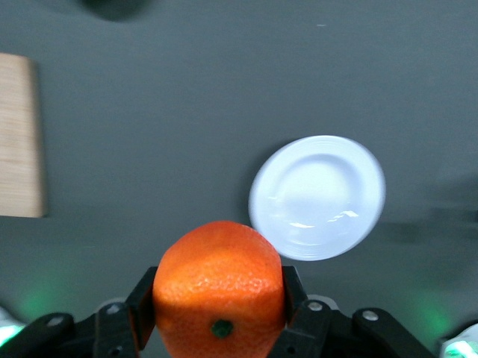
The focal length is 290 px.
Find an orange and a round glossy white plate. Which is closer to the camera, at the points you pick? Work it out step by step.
Orange: pixel (218, 287), depth ~ 11.9 cm
Round glossy white plate: pixel (317, 195), depth ~ 49.1 cm
Depths: 11.9 < 49.1
Answer: orange
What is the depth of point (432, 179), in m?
0.518
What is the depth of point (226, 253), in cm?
12.9
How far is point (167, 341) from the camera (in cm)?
12.7
